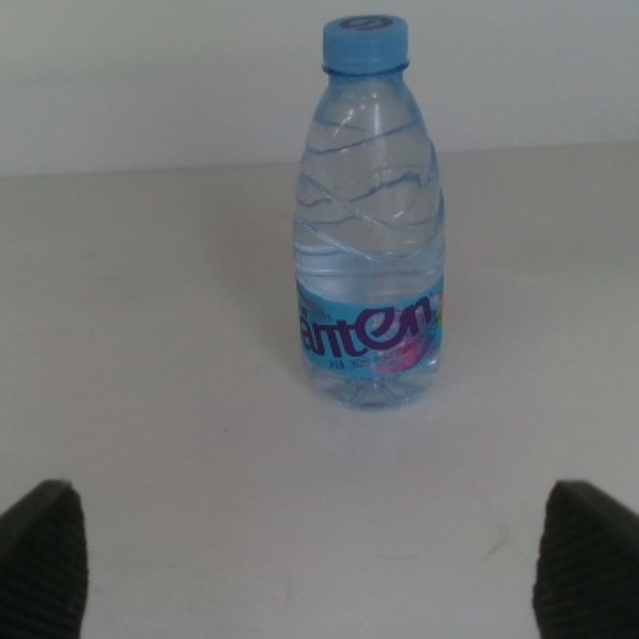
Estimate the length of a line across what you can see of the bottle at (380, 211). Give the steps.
Physical size ≈ 5.9 cm
Edge pixels: (294, 215), (442, 209)
Apparent size = sqrt((442 - 294)^2 + (215 - 209)^2) = 148 px
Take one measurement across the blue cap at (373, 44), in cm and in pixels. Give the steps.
Physical size ≈ 3.0 cm
Edge pixels: (323, 44), (407, 44)
Apparent size = 407 - 323 = 84 px
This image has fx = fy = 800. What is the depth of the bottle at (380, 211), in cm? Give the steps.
Depth = focal length * physical size / apparent size = 800 * 5.9 / 148 = 31.9 cm
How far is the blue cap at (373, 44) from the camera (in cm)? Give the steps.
Depth = focal length * physical size / apparent size = 800 * 3.0 / 84 = 28.6 cm
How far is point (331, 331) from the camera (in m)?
0.347
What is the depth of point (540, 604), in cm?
11.8
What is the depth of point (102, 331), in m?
0.447
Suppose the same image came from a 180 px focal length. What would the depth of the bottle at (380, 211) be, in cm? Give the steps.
Depth = focal length * physical size / apparent size = 180 * 5.9 / 148 = 7.2 cm
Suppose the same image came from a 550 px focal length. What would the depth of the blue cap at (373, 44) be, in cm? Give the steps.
Depth = focal length * physical size / apparent size = 550 * 3.0 / 84 = 19.6 cm
